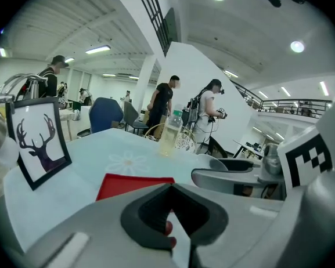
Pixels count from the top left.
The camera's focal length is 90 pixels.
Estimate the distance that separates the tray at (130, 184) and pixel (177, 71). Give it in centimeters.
Looks like 347.0 centimeters.

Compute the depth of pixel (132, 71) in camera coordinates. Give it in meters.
Looks like 3.875 meters.

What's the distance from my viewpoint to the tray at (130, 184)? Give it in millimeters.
That's 204 millimeters.

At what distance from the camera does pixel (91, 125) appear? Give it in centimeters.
I'd say 82.4 centimeters.

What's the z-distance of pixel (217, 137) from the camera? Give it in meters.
It's about 3.004 meters away.

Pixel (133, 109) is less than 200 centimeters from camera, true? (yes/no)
Yes.

